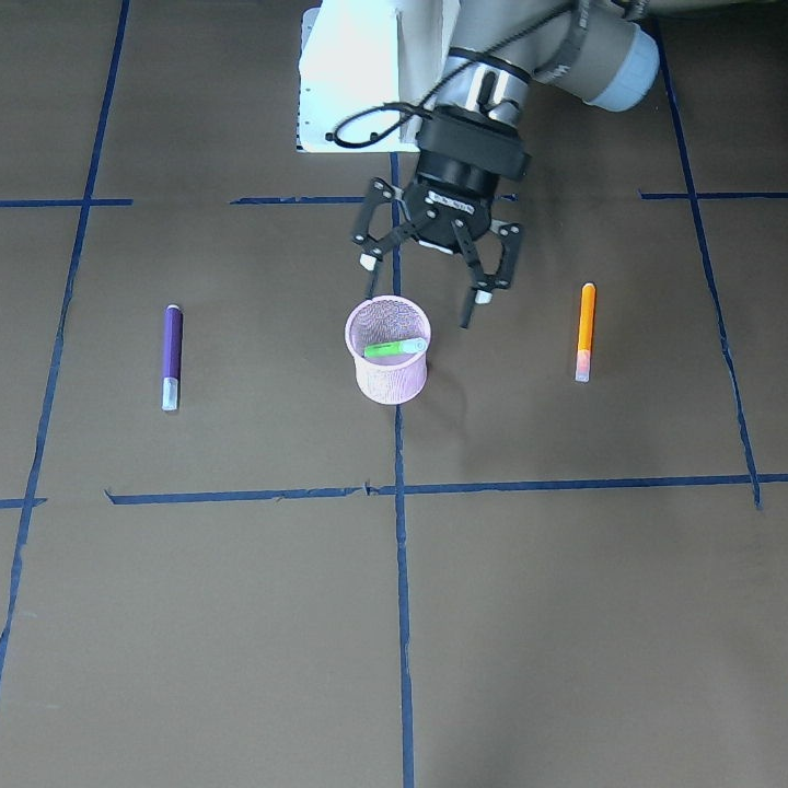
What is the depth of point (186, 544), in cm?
80.3
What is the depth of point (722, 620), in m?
0.789
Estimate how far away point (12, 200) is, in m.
0.966
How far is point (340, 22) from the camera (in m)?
0.981
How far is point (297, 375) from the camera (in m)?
0.884
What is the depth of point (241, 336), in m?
0.903
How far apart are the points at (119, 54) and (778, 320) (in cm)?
97.3
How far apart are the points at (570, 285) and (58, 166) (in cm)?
68.7
